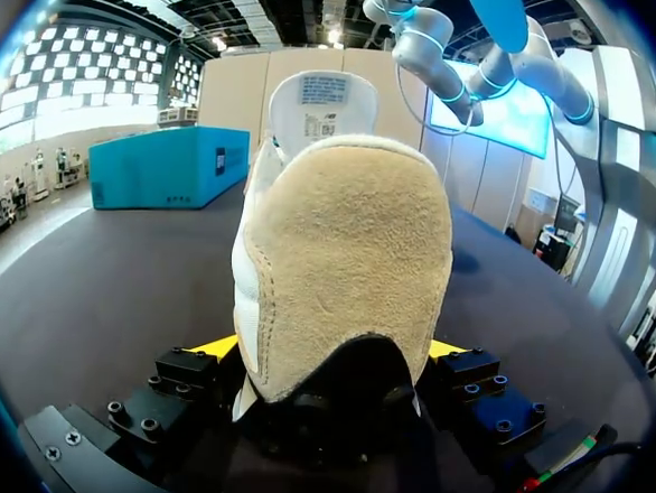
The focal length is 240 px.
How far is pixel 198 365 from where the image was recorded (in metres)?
0.062

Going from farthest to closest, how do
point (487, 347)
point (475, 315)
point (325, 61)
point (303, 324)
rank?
point (325, 61), point (475, 315), point (487, 347), point (303, 324)

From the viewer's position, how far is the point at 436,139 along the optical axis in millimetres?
1891

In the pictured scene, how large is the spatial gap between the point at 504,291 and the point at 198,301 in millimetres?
319

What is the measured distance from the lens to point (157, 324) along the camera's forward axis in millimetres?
132

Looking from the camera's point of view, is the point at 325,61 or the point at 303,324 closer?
the point at 303,324

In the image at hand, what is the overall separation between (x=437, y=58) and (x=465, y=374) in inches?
22.99

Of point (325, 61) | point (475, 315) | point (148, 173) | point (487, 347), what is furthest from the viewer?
point (325, 61)

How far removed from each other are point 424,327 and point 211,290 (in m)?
0.172

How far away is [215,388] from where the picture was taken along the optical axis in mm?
65

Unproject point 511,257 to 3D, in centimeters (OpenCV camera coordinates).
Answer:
(32.4, 1.8, 32.8)

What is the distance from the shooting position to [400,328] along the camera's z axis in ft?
0.200

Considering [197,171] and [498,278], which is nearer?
[498,278]

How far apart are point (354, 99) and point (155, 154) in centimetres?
35.9

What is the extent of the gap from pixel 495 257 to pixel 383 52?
7.512ft

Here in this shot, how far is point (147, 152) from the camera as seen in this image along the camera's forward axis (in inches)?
11.67

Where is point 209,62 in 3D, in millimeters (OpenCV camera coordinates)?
(-1358, -2114, 1842)

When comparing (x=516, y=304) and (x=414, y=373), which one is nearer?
(x=414, y=373)

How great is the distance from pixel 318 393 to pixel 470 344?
15.1 cm

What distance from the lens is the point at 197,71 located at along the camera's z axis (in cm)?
320.3

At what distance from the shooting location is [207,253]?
23.3 cm

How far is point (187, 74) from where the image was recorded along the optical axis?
3.160 m

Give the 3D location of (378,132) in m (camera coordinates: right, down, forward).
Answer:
(0.472, -1.057, 1.989)
